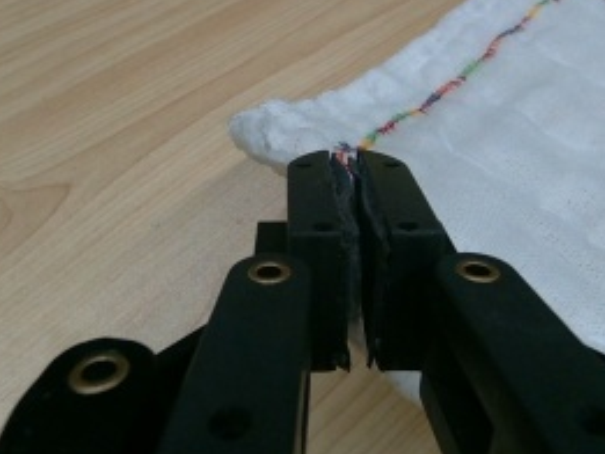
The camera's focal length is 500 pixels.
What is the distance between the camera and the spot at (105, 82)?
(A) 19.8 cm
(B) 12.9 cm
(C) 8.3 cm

(A) 19.8 cm

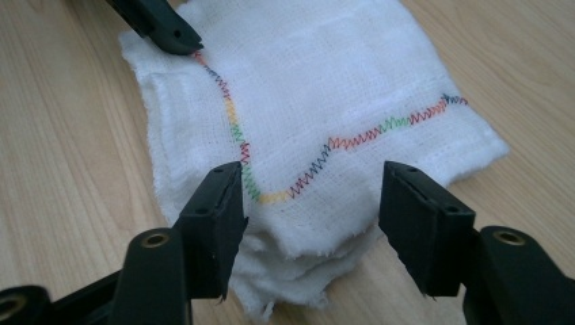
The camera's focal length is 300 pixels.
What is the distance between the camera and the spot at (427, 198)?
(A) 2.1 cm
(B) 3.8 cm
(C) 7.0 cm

(C) 7.0 cm

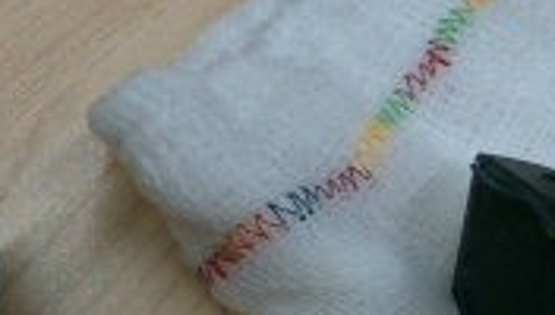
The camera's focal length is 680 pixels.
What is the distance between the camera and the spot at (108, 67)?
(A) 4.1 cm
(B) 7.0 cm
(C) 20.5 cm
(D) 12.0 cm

(D) 12.0 cm

